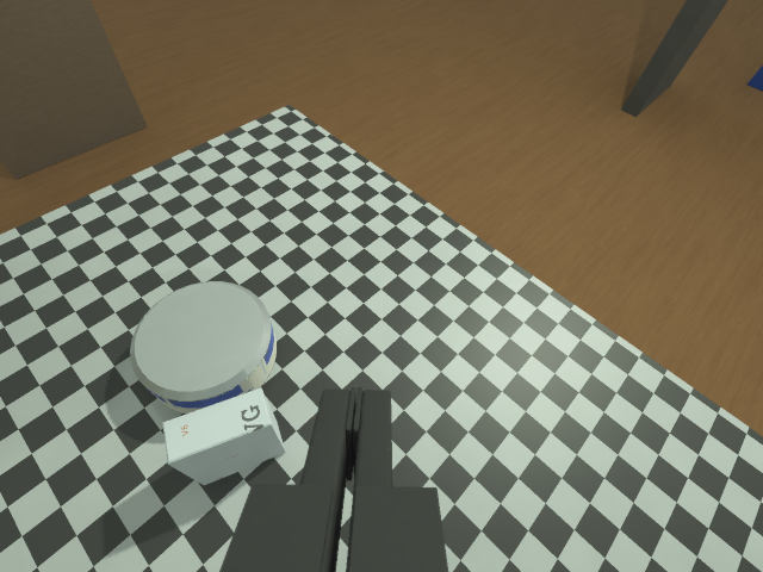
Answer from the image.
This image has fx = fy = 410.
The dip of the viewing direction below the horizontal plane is 55°.
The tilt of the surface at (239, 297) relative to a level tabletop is 2°.
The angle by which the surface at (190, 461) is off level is 89°.
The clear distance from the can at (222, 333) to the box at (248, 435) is 1.7 centimetres.
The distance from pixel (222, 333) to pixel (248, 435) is 7.9 centimetres.
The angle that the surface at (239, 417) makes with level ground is 0°.
